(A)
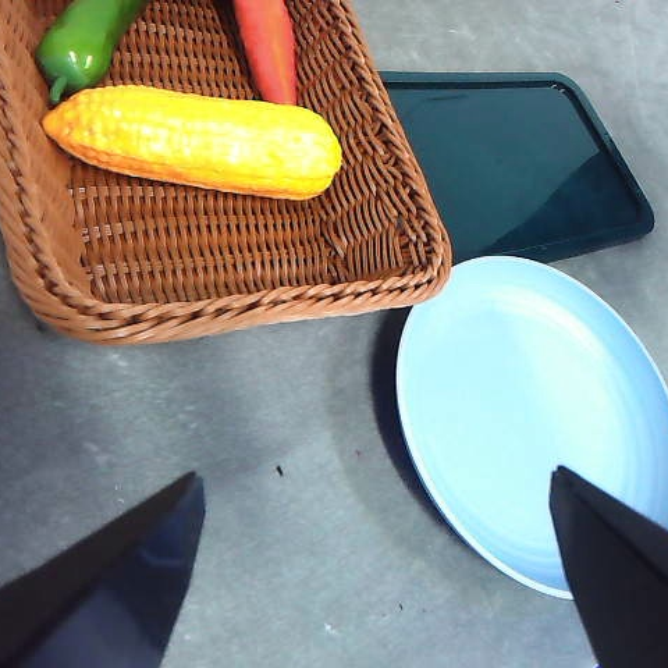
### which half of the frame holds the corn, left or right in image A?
Left.

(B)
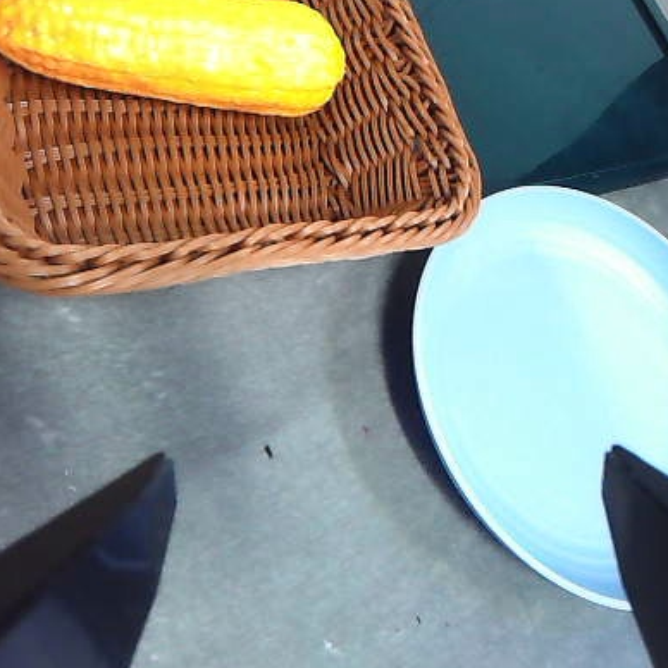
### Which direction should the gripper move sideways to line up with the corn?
Left.

